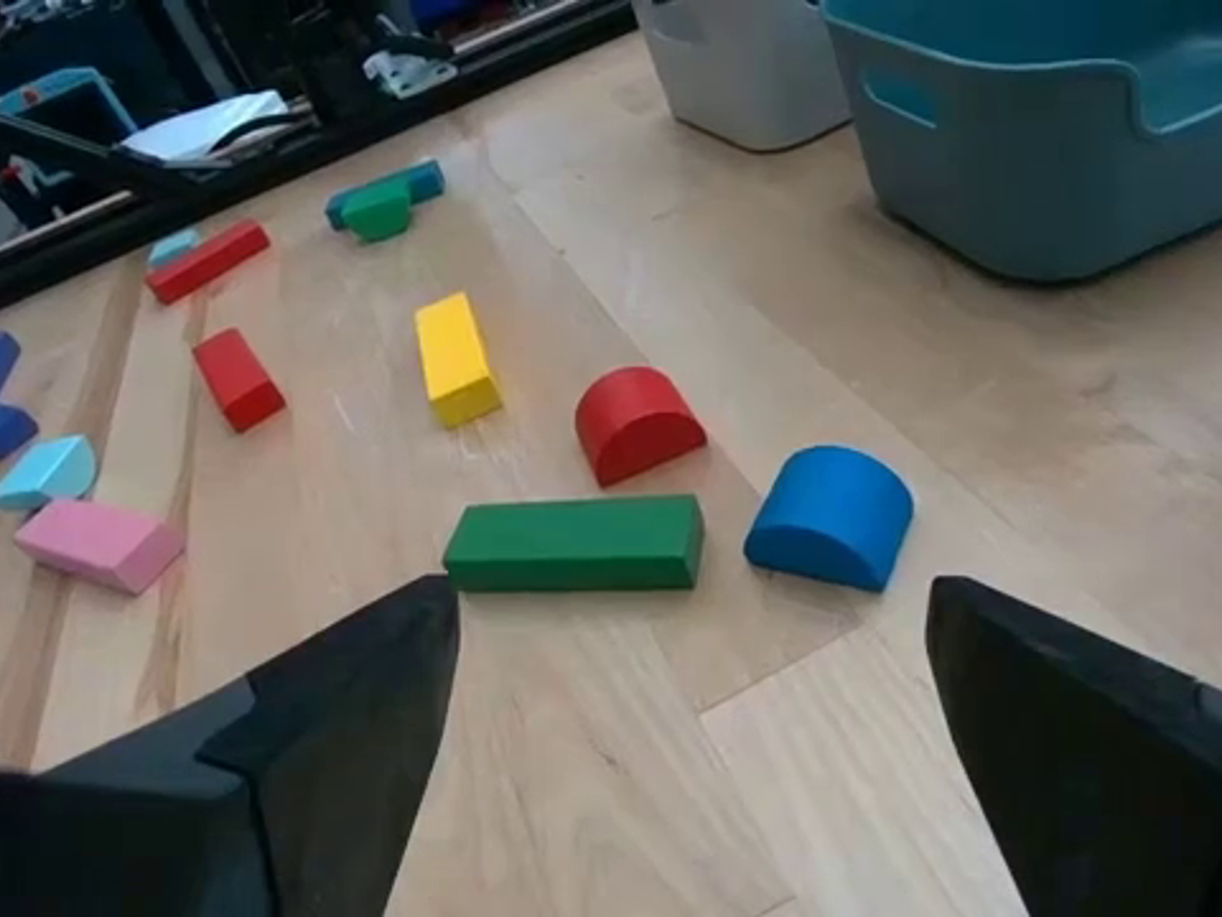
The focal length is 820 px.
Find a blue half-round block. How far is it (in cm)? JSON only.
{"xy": [831, 518], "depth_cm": 20.3}
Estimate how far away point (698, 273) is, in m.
0.346
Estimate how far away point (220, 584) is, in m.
0.285
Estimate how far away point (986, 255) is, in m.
0.276
